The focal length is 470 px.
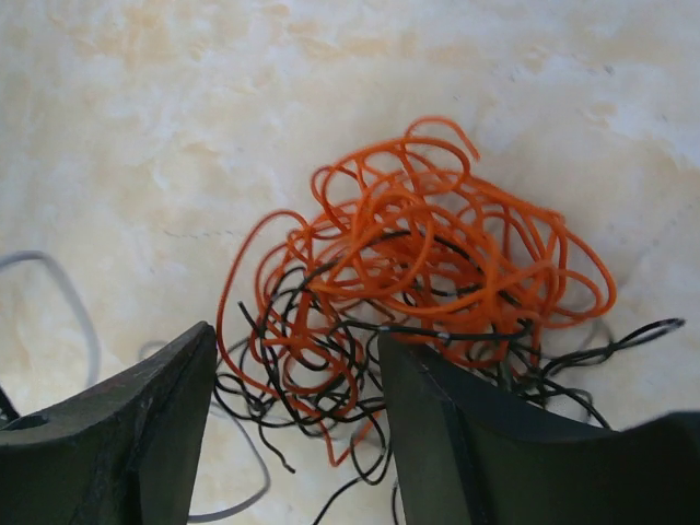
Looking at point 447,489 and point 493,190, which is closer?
point 447,489

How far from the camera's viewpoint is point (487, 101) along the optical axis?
0.557 feet

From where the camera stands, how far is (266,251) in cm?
19.7

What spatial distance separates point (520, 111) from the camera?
16.6 centimetres

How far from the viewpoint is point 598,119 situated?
157 millimetres

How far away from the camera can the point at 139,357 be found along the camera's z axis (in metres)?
0.22

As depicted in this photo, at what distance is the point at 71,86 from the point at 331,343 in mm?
214

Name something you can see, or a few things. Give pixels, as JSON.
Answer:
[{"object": "grey-white strand", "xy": [8, 261]}]

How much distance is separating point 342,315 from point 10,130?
25.0cm

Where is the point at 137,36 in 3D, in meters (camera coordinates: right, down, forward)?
(-0.111, -0.117, 0.237)

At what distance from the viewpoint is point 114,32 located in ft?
0.80

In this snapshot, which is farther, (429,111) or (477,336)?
(429,111)

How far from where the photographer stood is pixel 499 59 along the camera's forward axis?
0.556 ft

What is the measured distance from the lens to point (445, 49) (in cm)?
17.7

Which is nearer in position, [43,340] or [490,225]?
[490,225]

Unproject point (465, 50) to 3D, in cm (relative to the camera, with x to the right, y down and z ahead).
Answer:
(4.1, -7.6, 17.4)

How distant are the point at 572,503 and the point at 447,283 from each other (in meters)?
0.11

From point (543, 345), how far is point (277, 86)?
5.73 inches
